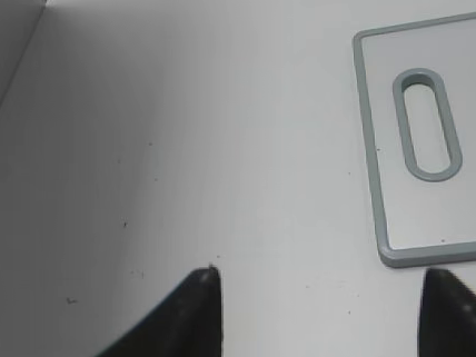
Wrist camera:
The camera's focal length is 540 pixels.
If an object at the centre and the handle were listed from right to left, would the handle be listed after or before the centre object?
Answer: before
A person stands in front of the camera, facing it. Which of their hands, left or right, is nearer to the handle?
Answer: left
